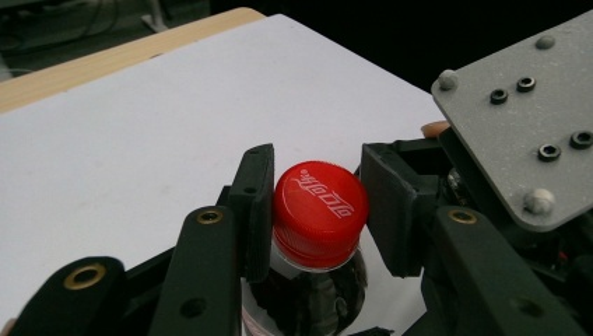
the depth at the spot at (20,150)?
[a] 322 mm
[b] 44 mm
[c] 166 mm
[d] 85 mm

a

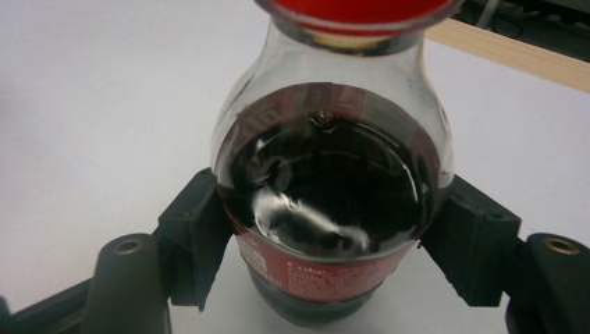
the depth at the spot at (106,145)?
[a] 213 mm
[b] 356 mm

a

